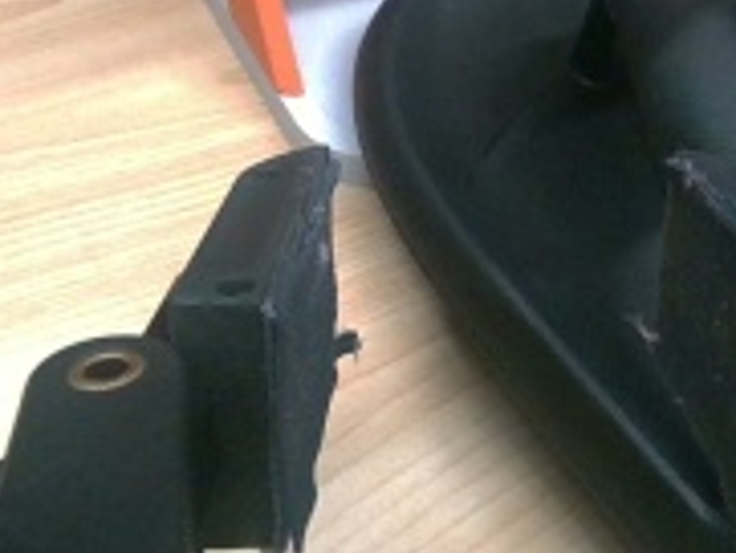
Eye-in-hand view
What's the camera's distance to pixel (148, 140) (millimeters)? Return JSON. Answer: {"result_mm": 244}
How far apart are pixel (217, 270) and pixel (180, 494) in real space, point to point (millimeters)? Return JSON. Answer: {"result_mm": 25}
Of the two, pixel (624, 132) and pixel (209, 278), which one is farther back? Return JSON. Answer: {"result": "pixel (624, 132)"}
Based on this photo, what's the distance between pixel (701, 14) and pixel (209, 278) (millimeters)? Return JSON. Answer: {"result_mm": 146}
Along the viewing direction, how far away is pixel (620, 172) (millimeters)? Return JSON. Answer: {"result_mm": 212}
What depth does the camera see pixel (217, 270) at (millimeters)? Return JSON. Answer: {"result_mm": 81}
